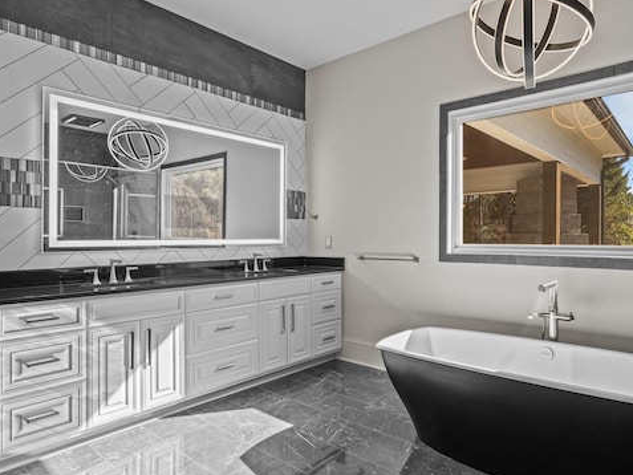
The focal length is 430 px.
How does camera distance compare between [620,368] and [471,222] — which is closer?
[620,368]

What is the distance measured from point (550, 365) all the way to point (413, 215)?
1542mm

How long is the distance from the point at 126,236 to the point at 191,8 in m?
1.76

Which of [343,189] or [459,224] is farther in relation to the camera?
[343,189]

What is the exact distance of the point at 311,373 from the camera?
3657 mm

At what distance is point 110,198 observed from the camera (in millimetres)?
3068

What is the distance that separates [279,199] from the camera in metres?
4.15

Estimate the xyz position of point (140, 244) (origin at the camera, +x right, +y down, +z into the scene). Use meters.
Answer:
(-1.24, 0.05, 3.21)

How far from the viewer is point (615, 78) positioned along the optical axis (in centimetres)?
250

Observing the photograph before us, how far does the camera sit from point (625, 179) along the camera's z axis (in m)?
2.53

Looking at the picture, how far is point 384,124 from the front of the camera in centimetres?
374

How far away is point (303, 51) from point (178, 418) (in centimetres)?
316

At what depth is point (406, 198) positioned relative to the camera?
3.58 m

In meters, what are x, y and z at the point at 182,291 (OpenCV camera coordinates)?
(-0.86, 0.35, 2.92)

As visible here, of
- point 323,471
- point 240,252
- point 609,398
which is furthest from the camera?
point 240,252

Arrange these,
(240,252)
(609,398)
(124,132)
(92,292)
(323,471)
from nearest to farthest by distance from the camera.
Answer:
(609,398) < (323,471) < (92,292) < (124,132) < (240,252)

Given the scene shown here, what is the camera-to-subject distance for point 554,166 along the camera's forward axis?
2.87 m

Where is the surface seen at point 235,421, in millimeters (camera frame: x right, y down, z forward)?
(-489, 1132, 2745)

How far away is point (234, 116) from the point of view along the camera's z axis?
3790 mm

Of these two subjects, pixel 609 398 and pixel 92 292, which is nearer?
pixel 609 398

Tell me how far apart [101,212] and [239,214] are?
3.60ft

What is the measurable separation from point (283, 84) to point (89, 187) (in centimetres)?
205

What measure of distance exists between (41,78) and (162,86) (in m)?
0.78
